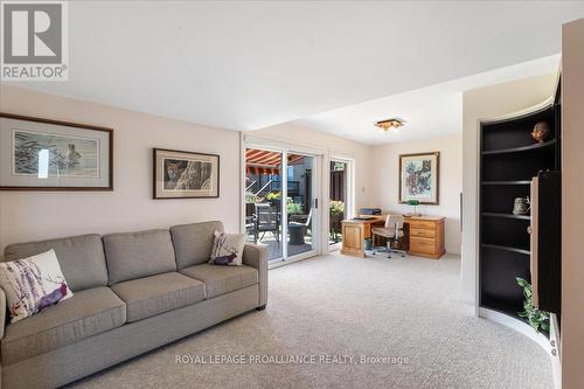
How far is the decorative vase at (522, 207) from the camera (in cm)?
251.6
